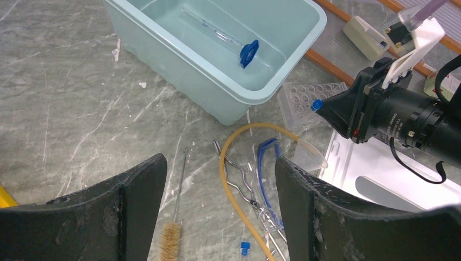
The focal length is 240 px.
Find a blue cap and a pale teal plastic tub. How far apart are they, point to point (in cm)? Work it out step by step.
Blue cap: pixel (250, 48), depth ≈ 42.3 cm
Pale teal plastic tub: pixel (195, 63), depth ≈ 26.7 cm
Offset in the image plane ≈ 10.5 cm
Depth offset = 42.3 - 26.7 = 15.6 cm
Total distance = sqrt(offset in the image plane^2 + depth offset^2) = sqrt(10.5^2 + 15.6^2) = 18.8 cm
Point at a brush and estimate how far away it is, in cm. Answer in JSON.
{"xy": [172, 228], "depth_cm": 31.6}
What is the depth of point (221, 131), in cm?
40.0
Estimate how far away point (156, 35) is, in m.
0.275
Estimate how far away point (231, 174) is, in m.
0.376
